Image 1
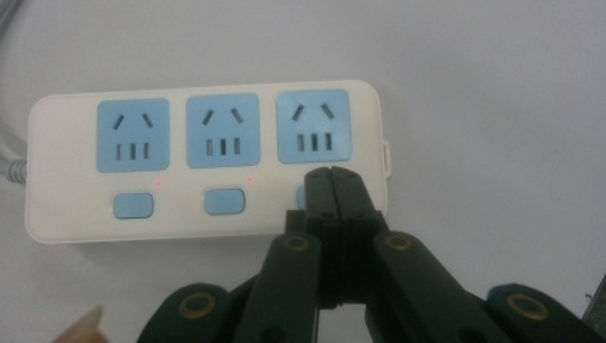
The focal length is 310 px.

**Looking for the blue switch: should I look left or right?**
left

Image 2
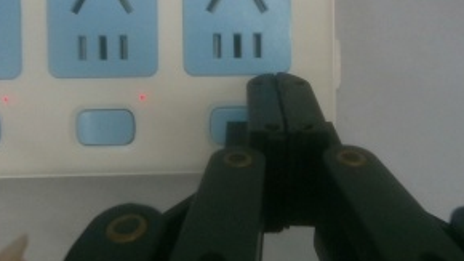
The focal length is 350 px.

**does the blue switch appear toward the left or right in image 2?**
left

